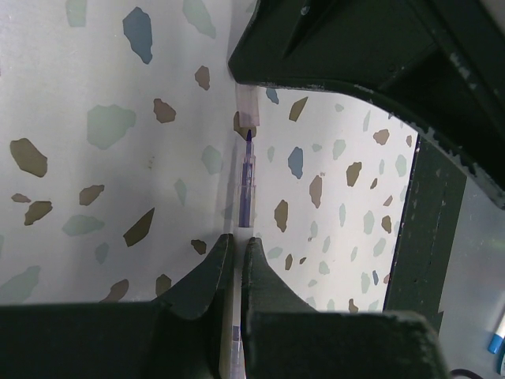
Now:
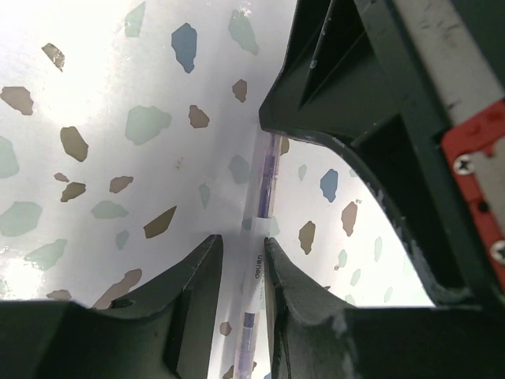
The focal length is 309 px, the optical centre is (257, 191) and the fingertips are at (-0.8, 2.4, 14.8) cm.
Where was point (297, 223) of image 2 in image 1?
[272, 203]
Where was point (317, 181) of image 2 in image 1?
[285, 161]
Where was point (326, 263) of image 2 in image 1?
[300, 236]
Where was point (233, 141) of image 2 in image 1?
[203, 132]
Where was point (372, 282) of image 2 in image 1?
[340, 245]
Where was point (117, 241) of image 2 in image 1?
[96, 255]
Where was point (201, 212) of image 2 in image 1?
[180, 209]
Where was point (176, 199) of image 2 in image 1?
[153, 200]
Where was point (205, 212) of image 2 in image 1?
[184, 208]
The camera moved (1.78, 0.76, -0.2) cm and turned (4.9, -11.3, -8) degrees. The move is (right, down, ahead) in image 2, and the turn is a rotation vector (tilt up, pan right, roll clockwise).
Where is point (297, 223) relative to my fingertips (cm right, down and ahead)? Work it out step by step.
Match in image 1: (272, 203)
Lens distortion: small
With the camera's turn undone = (272, 203) rotated by (-4.9, 11.3, 8) degrees = (331, 237)
Disparity in x = 331 - 297 = 34 px
Pixels from centre = 331 - 257 = 74 px
Depth = (focal length × move right - pixels from centre × move ahead) / disparity = (309 × 1.78 - 74 × (-0.2)) / 34 = (550.02 - (-14.8)) / 34 = 564.82 / 34 = 16.6 cm
Right of the camera = (x - centre x) × depth / focal length = (297 - 257) × 16.6 / 309 = 2.1 cm
Down from the camera = (y - centre y) × depth / focal length = (223 - 191) × 16.6 / 309 = 1.7 cm
Offset = (right, down, depth) - fingertips = (2.1, 1.7, 16.6) - (-0.8, 2.4, 14.8) = (2.9, -0.7, 1.8) cm
Between the fingers? no
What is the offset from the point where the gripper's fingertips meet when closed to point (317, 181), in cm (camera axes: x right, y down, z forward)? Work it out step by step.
Match in image 1: (285, 161)
Lens distortion: small
With the camera's turn undone = (285, 161) rotated by (-4.9, 11.3, 8) degrees = (350, 196)
Disparity in x = 350 - 317 = 33 px
Pixels from centre = 350 - 257 = 93 px
Depth = (focal length × move right - pixels from centre × move ahead) / disparity = (309 × 1.78 - 93 × (-0.2)) / 33 = (550.02 - (-18.6)) / 33 = 568.62 / 33 = 17.2 cm
Right of the camera = (x - centre x) × depth / focal length = (317 - 257) × 17.2 / 309 = 3.3 cm
Down from the camera = (y - centre y) × depth / focal length = (181 - 191) × 17.2 / 309 = -0.6 cm
Offset = (right, down, depth) - fingertips = (3.3, -0.6, 17.2) - (-0.8, 2.4, 14.8) = (4.1, -3.0, 2.4) cm
Between the fingers? no
